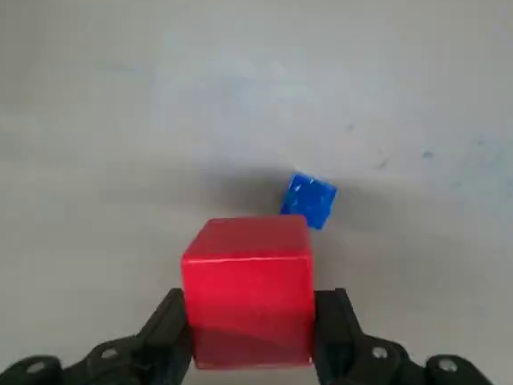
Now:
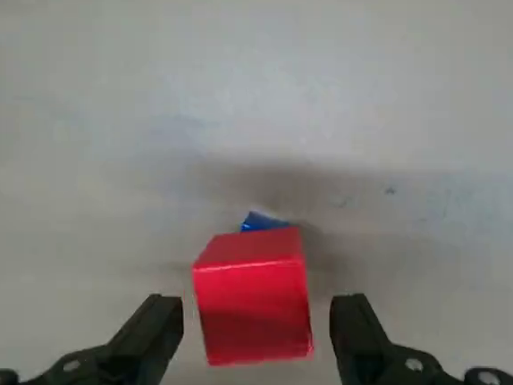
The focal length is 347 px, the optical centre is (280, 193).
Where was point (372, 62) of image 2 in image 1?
[418, 29]
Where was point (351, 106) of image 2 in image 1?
[396, 71]
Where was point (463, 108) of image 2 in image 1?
[501, 77]
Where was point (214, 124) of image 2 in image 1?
[264, 82]
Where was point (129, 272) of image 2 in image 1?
[173, 224]
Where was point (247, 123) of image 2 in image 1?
[296, 83]
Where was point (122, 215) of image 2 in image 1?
[170, 168]
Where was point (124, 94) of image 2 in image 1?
[180, 49]
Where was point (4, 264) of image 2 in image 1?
[52, 212]
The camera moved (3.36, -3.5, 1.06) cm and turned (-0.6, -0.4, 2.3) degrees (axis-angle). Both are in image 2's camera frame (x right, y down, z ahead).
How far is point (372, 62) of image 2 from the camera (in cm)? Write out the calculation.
In image 1: (418, 29)
Lens distortion: small
Corrected for the turn = (418, 29) rotated by (0.6, 0.4, -2.3) degrees = (415, 19)
Shift in x = 415 - 372 = 43 px
Pixels from centre = 415 - 280 = 135 px
Depth = (focal length * move right - pixels from centre * move ahead) / shift = (347 * 3.36 - 135 * 1.06) / 43 = (1165.92 - 143.1) / 43 = 1022.82 / 43 = 23.8 cm
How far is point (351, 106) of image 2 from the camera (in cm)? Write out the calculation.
In image 1: (396, 71)
Lens distortion: small
Corrected for the turn = (396, 71) rotated by (0.6, 0.4, -2.3) degrees = (394, 62)
Shift in y = 62 - 106 = -44 px
Pixels from centre = 62 - 193 = -131 px
Depth = (focal length * move down - pixels from centre * move ahead) / shift = (347 * (-3.5) - (-131) * 1.06) / (-44) = (-1214.5 - (-138.86)) / (-44) = -1075.64 / (-44) = 24.4 cm
